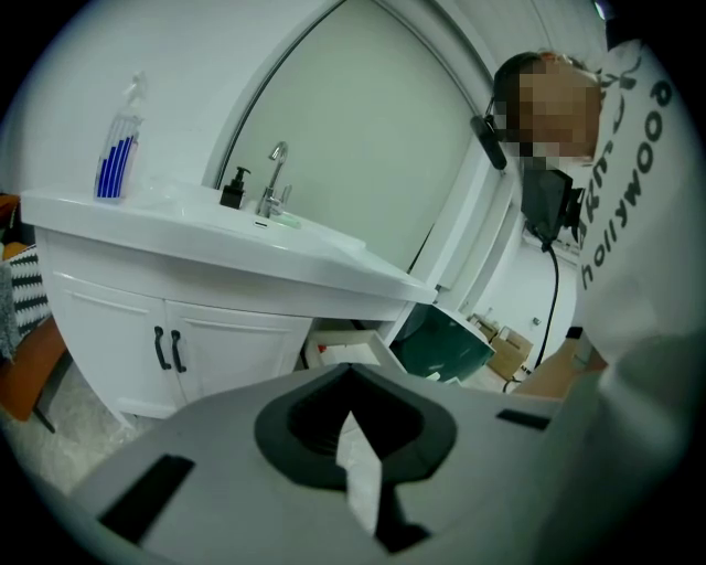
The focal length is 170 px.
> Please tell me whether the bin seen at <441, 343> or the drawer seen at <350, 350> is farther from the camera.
bin
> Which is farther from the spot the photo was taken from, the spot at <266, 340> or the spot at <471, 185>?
spot at <471, 185>
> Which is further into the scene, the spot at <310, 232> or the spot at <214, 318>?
spot at <310, 232>
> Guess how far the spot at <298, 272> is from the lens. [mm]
251
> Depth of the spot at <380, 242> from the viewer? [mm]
1241
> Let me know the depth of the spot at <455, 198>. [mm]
1294
